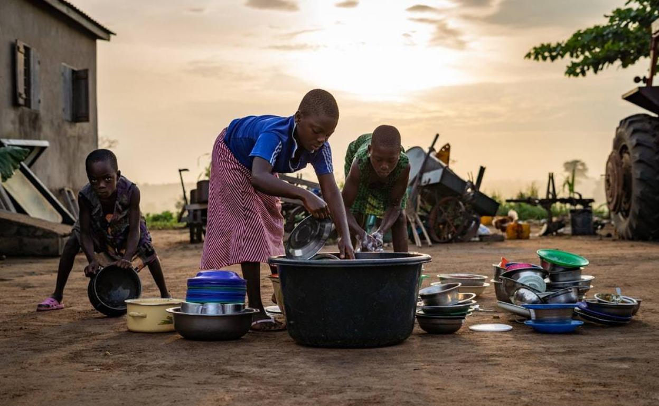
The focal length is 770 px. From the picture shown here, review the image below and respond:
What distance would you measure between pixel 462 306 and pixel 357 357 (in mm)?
887

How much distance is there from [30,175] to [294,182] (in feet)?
14.3

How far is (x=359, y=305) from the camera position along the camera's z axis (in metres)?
3.85

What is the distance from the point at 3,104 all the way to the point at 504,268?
10.2 metres

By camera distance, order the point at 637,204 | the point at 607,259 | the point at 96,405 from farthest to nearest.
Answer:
the point at 637,204 > the point at 607,259 > the point at 96,405

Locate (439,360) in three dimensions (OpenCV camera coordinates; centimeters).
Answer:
(50, 73, 356)

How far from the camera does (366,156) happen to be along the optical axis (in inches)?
217

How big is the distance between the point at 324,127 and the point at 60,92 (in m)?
12.5

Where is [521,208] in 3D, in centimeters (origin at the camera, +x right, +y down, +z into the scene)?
(536, 14, 2161)

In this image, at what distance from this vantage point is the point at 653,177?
424 inches

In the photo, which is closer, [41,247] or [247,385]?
[247,385]

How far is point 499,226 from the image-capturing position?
685 inches

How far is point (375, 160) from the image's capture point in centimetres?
512

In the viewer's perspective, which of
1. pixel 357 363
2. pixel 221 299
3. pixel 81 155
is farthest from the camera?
pixel 81 155

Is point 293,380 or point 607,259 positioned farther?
point 607,259

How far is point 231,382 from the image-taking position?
3.15 metres

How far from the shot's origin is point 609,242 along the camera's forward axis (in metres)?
12.4

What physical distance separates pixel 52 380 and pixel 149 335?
1229 mm

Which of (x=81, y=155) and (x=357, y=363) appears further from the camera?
(x=81, y=155)

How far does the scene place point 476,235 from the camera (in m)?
13.8

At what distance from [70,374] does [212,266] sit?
4.47 feet

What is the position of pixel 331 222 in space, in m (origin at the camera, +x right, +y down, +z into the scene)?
(0.01, 0.11, 4.23)

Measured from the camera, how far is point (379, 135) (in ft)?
16.7
